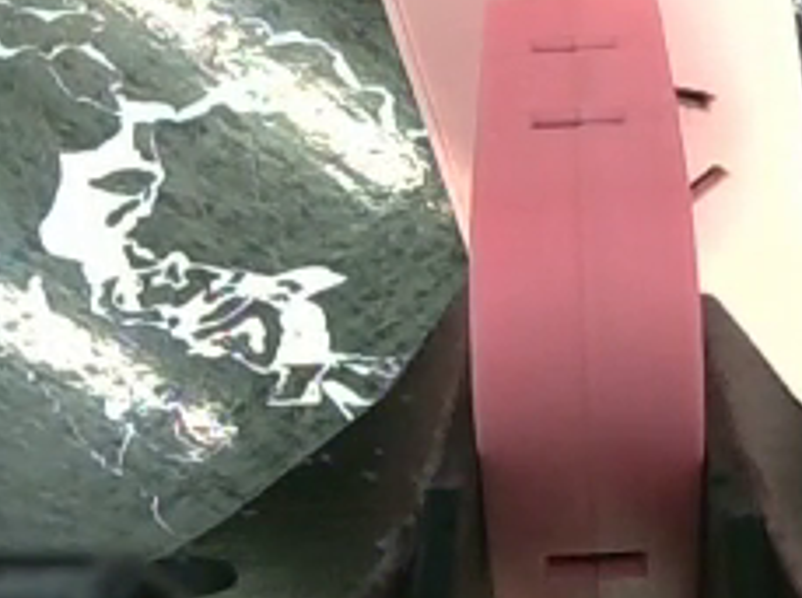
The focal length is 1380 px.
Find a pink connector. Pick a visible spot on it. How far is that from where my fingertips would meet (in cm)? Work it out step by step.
Where the fingertips would meet: at (592, 326), depth ≈ 14.9 cm
Pink connector: at (583, 239), depth ≈ 10.6 cm
Forward = object depth - fingertip depth = 10.6 - 14.9 = -4.3 cm
Right of the fingertips ≈ 0.0 cm
Down from the fingertips ≈ -1.2 cm
Total distance = sqrt(forward^2 + right^2 + down^2) = sqrt((-4.3)^2 + 0.0^2 + (-1.2)^2) = 4.5 cm
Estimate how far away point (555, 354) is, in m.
0.10
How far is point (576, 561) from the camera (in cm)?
10.8
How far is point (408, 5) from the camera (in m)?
0.14
